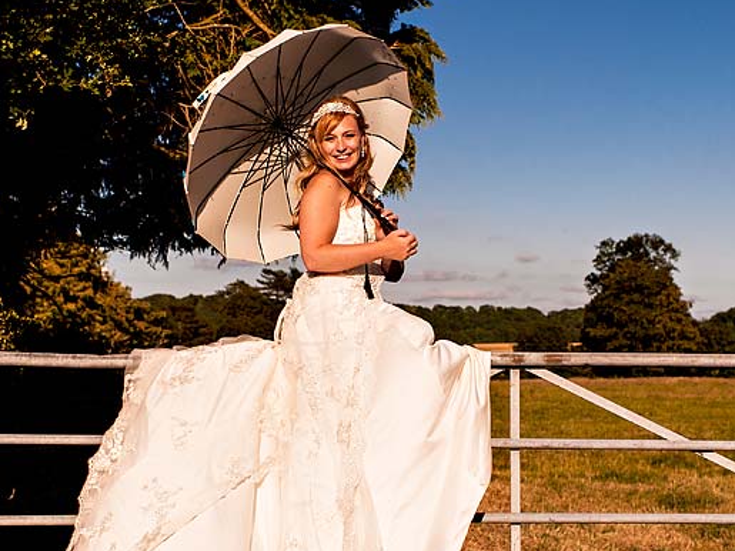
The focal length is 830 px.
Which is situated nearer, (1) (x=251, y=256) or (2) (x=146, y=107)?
(1) (x=251, y=256)

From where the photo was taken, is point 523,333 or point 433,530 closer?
point 433,530

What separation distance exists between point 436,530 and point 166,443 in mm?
1054

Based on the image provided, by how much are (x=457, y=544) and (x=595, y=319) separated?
6078 centimetres

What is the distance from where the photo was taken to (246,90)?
3.52 m

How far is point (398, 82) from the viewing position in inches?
158

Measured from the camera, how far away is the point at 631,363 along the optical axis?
10.6 ft

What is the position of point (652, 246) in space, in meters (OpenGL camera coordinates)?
(25.15, 2.63, -70.92)

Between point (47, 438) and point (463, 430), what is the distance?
166 centimetres

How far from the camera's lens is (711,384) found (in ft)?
113

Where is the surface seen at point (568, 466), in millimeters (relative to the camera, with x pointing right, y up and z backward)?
(3180, -3020, -12717)

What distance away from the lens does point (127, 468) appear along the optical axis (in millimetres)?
3172

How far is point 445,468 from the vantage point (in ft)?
9.97

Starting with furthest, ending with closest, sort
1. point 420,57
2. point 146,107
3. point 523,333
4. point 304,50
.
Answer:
point 523,333
point 420,57
point 146,107
point 304,50

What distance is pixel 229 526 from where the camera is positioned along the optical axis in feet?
9.95

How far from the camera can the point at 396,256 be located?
320 centimetres

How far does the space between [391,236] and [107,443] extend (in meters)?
1.33

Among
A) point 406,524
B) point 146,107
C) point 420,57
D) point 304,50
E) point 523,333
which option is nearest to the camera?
point 406,524

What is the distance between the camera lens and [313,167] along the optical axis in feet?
11.7

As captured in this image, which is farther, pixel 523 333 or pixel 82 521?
pixel 523 333

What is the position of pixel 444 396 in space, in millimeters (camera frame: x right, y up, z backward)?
(292, -457, -3102)

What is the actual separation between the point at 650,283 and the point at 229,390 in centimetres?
6000

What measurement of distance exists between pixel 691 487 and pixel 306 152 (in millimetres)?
9263
